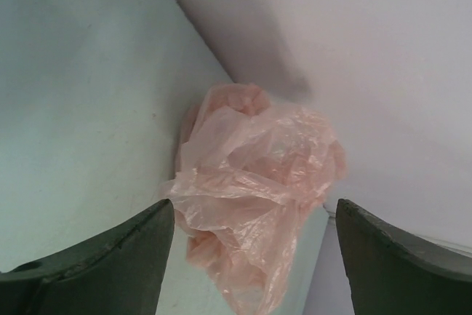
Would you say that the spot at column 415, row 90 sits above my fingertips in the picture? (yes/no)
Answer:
Yes.
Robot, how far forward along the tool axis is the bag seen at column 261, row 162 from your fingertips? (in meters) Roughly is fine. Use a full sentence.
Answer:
Along where the gripper points, the separation between its tips and the bag seen at column 261, row 162 is 0.05 meters.
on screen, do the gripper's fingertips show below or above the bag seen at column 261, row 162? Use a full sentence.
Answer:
In the photo, the gripper's fingertips are below the bag seen at column 261, row 162.
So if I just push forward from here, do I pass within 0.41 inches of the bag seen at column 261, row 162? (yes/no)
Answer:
No.
